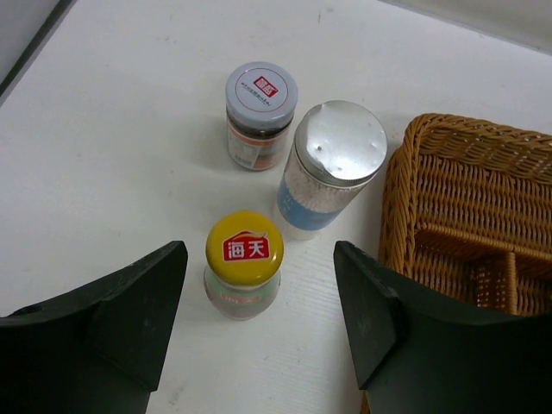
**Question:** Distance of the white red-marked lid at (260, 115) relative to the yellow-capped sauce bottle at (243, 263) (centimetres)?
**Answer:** 14.8 centimetres

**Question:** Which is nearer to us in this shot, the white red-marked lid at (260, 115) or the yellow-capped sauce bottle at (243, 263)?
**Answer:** the yellow-capped sauce bottle

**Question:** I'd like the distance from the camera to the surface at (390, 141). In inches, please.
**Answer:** 15.4 inches

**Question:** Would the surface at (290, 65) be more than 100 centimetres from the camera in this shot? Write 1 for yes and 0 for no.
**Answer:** 0

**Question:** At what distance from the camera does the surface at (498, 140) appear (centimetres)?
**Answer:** 33.7 centimetres

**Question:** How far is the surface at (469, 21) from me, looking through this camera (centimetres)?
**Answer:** 47.6 centimetres

